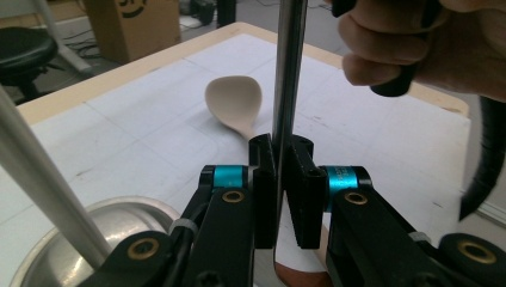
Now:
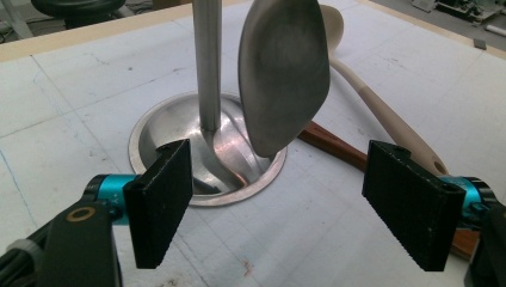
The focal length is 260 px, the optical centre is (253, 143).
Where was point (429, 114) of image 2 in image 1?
hidden
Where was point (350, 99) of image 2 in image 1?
hidden
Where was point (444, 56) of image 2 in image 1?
[365, 105]
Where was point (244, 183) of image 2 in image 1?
out of view
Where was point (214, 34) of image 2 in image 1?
[63, 202]
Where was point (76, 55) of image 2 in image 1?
out of view
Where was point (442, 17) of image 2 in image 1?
hidden
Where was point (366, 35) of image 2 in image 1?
hidden
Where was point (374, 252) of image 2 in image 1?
out of view
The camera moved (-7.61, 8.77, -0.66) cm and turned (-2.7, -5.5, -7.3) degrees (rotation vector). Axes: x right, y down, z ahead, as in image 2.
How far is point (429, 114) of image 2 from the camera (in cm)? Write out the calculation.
In image 1: hidden, so can't triangulate
Estimated depth ≈ 32.0 cm
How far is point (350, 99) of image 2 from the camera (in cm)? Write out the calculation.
In image 1: hidden, so can't triangulate
Estimated depth ≈ 32.1 cm
